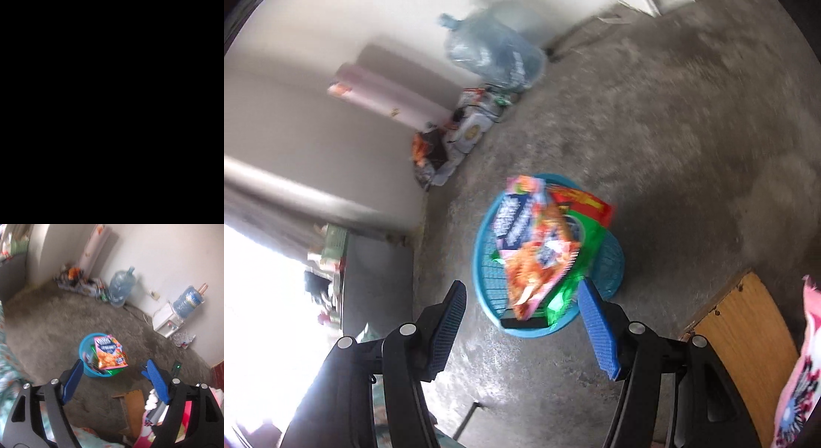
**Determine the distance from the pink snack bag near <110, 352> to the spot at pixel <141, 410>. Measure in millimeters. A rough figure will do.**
385

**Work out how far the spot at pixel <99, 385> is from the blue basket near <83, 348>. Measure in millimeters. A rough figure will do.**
300

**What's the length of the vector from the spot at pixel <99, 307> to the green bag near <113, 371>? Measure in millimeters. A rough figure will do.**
753

